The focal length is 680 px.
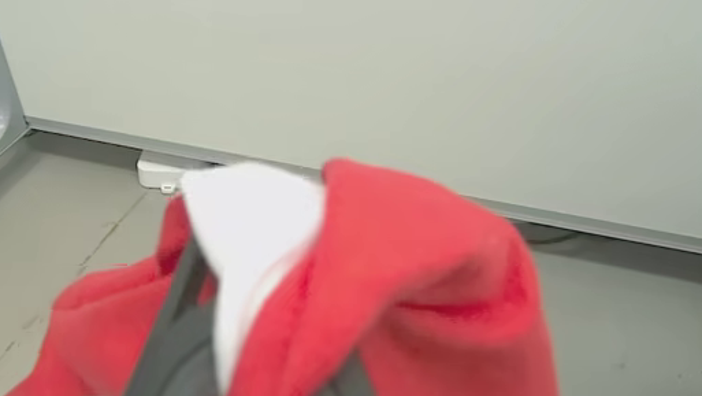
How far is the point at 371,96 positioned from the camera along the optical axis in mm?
743

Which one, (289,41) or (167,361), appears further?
(289,41)

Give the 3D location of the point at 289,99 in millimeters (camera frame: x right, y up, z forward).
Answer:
(-73, 114, 772)

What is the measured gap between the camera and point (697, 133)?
26.91 inches

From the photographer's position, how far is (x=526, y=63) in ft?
2.228

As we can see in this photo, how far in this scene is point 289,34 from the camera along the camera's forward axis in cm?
72.1

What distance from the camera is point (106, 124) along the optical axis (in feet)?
2.860

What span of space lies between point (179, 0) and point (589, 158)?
469 millimetres

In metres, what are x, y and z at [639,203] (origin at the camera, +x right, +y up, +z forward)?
(0.299, -0.006, 0.749)

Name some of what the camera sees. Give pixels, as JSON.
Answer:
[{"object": "red garment", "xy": [438, 352]}]

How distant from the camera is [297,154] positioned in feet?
2.680

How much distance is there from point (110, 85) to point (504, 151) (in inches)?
19.21

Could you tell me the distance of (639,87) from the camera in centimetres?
66.8

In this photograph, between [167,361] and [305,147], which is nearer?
[167,361]

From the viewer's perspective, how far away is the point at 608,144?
714 millimetres

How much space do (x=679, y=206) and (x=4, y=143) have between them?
2.735ft

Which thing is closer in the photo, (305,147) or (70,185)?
(305,147)

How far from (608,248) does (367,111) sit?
0.348 m
